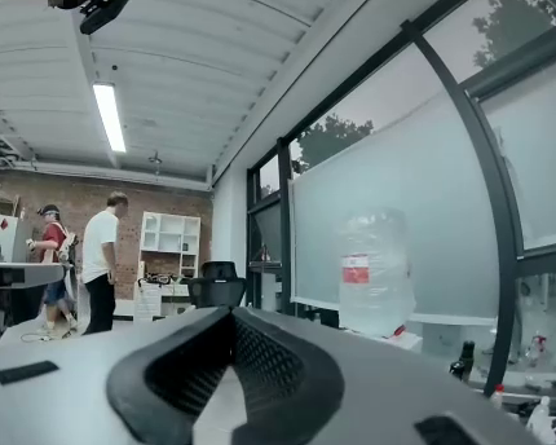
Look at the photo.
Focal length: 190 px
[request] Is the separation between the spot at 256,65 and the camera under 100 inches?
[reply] Yep
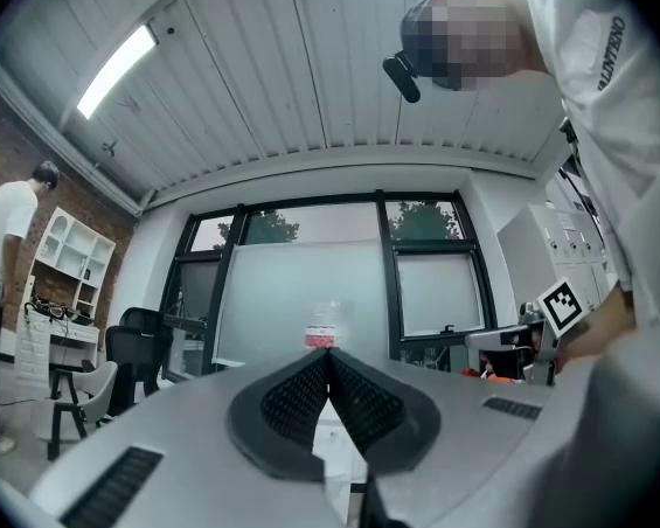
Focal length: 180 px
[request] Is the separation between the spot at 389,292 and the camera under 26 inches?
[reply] Nope
